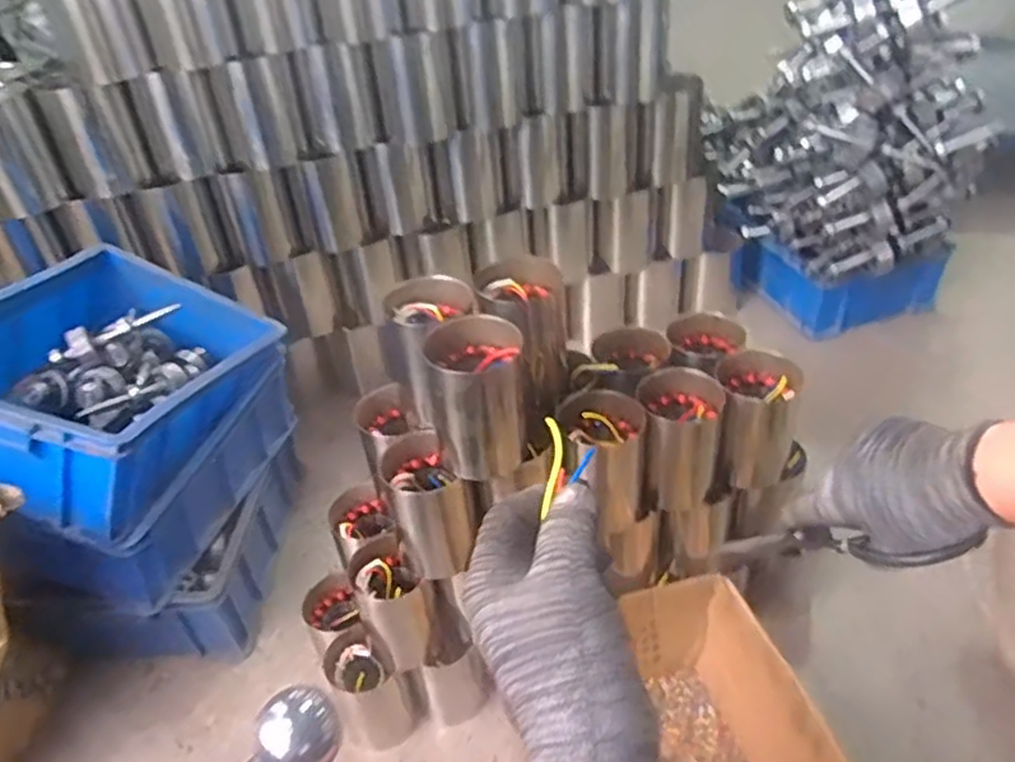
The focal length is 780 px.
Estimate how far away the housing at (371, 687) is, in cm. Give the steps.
Endpoints: (346, 631), (398, 745)
True span: about 15.3 cm
Apparent span = sqrt((398 - 346)^2 + (745 - 631)^2) = 125 px
Depth = focal length * true span / apparent span = 780 * 15.3 / 125 = 95.5 cm
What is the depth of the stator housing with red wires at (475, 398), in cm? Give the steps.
Endpoints: (475, 313), (482, 483)
True span: about 16.7 cm
Apparent span = sqrt((482 - 475)^2 + (483 - 313)^2) = 170 px
Depth = focal length * true span / apparent span = 780 * 16.7 / 170 = 76.6 cm
